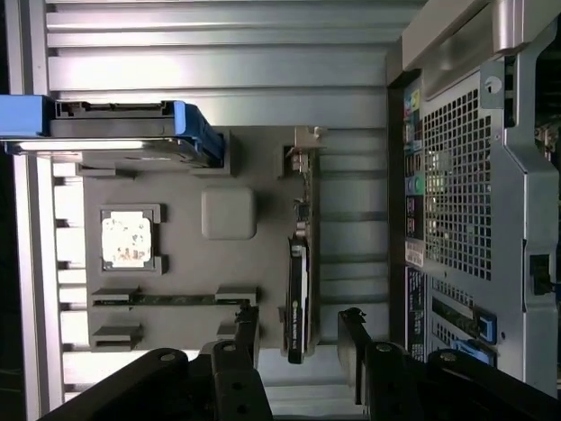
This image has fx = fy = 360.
### the depth at the gpu at (301,263)?
Its depth is about 10.1 in.

### How far back from the lens is the point at (208,219)?
It's roughly 7.5 in from the lens.

### From where the camera sits, does the point at (459,42) lie nearer than the point at (42,52)? (yes/no)
Yes.

